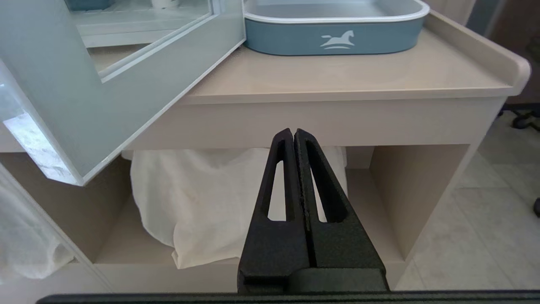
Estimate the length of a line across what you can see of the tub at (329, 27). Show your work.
Physical span: about 30.1 cm
Edge pixels: (246, 27), (422, 27)
Span in the image = 422 - 246 = 176 px
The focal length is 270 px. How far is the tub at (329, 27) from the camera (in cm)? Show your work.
Depth = focal length * physical span / span in the image = 270 * 30.1 / 176 = 46.2 cm
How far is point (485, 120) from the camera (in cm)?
40.5
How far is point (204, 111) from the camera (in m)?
0.391
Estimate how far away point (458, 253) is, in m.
1.131
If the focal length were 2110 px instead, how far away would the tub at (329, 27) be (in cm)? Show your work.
Depth = focal length * physical span / span in the image = 2110 * 30.1 / 176 = 360.9 cm
